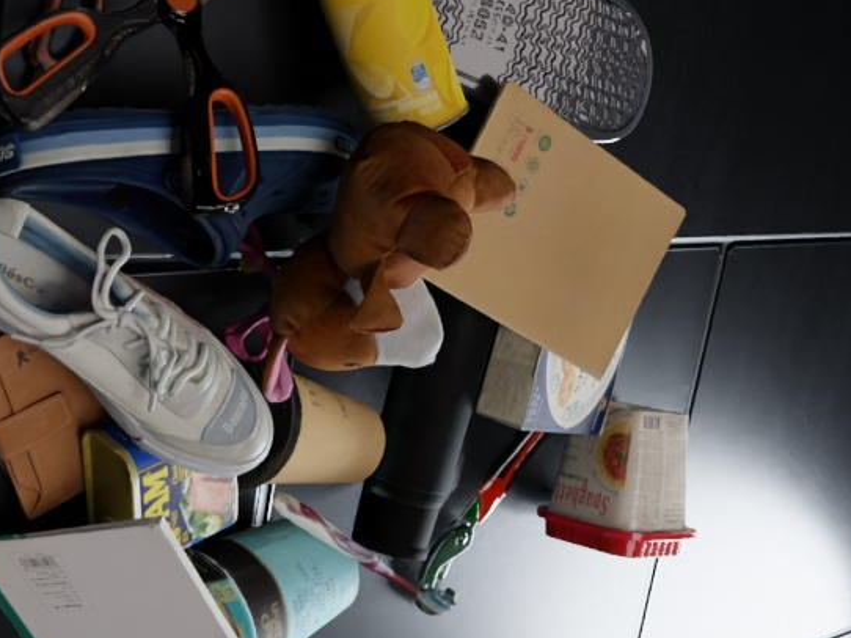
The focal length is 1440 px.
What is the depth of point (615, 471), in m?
1.204
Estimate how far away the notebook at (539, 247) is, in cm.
102.9
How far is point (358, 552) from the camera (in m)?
1.026
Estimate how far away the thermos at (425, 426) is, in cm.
108.8
